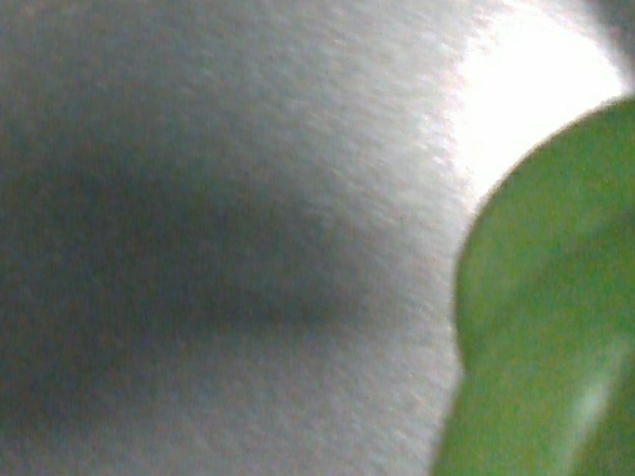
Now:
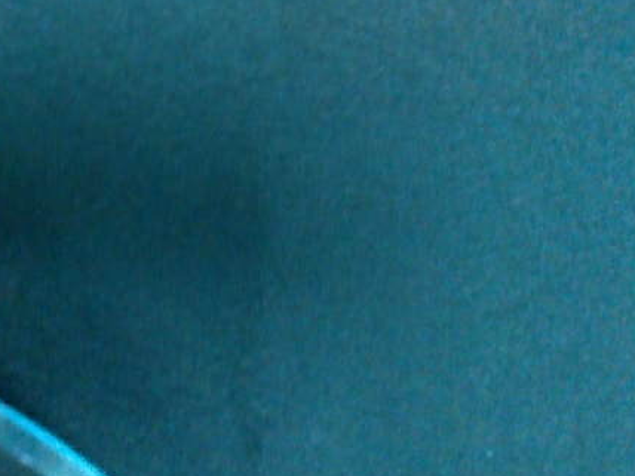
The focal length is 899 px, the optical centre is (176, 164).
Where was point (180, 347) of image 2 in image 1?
out of view
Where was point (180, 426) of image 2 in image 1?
out of view
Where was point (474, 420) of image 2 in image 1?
out of view
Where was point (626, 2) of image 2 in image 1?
out of view
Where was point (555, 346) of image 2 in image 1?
out of view
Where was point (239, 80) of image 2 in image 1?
out of view
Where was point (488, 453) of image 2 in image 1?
out of view
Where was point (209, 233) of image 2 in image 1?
out of view
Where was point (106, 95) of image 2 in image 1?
out of view
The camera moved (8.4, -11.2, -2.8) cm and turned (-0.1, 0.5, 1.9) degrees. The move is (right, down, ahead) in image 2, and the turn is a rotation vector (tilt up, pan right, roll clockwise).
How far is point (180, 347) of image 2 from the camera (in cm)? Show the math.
In image 1: out of view, so can't triangulate
Estimated depth ~ 17.5 cm
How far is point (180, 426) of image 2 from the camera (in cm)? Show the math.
In image 1: out of view, so can't triangulate
Estimated depth ~ 17.5 cm
